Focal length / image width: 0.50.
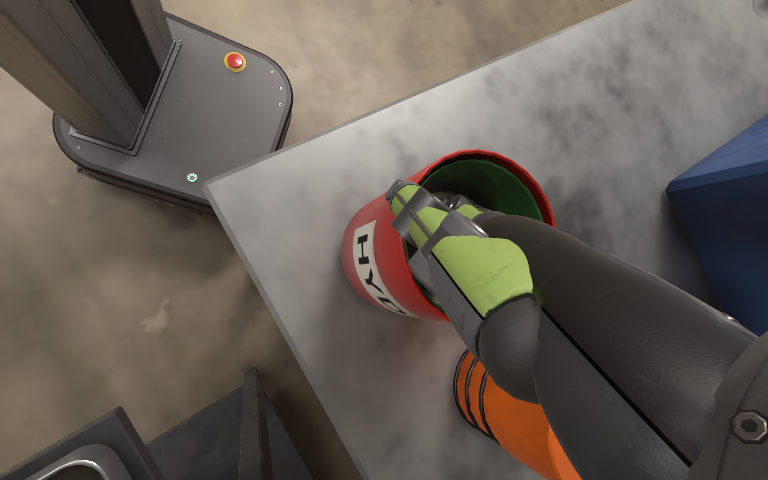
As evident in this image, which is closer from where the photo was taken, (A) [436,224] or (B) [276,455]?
(A) [436,224]

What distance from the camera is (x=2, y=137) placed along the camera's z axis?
3.153ft

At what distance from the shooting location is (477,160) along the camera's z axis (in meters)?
0.20

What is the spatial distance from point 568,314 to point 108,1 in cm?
74.3

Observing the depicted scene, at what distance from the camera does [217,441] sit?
36.49 inches

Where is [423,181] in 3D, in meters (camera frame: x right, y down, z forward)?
(0.019, -0.028, 0.193)

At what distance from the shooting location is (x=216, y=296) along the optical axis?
1082mm

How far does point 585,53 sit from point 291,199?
0.34 metres

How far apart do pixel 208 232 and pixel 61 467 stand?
87.2 centimetres

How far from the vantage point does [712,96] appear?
1.516 ft

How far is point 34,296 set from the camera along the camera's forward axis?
0.95 meters

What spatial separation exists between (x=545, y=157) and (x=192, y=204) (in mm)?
769

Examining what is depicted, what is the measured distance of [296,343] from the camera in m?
0.29

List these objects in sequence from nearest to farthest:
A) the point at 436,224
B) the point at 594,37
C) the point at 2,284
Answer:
the point at 436,224
the point at 594,37
the point at 2,284

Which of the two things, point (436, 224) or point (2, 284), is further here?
point (2, 284)

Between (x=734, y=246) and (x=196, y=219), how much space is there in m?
1.10

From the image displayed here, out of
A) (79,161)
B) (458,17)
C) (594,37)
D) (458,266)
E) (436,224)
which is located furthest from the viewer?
(458,17)

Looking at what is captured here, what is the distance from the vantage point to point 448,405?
32.3cm

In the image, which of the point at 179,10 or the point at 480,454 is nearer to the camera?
the point at 480,454

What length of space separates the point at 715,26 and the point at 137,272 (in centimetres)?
122.0

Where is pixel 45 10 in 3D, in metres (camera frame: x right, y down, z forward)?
(-0.386, -0.262, 0.453)

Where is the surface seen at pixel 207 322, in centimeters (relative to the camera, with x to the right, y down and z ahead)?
(-47.5, 22.2, 106.9)

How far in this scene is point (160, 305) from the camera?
3.402 ft
